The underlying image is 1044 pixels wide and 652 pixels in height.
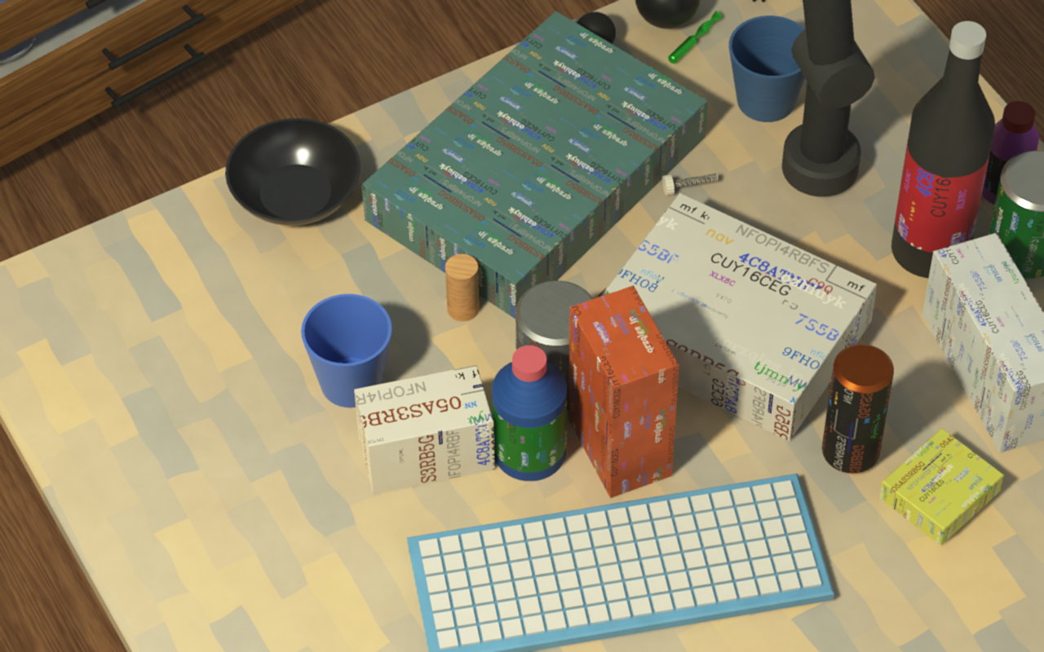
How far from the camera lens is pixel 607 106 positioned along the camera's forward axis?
2.677m

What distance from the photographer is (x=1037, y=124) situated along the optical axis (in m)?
3.892

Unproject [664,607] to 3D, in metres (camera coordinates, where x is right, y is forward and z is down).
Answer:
(0.124, 2.378, 0.245)

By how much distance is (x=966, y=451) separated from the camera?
8.074 ft

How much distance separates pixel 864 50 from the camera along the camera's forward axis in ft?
9.170

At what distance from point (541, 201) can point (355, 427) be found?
287 millimetres

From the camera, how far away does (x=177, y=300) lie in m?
2.607

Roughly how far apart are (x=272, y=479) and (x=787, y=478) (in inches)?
18.39

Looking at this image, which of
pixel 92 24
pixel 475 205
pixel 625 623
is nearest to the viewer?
pixel 625 623

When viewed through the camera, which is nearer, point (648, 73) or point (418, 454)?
point (418, 454)

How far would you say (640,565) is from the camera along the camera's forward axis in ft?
7.899

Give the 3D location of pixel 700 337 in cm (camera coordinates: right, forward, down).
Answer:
(16.3, 250.2, 1.0)

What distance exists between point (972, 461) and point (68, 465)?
82.0 centimetres

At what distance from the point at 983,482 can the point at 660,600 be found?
0.314 metres

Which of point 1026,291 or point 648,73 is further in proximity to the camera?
point 648,73

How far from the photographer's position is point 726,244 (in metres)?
2.567

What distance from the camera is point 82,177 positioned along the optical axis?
384.6 cm
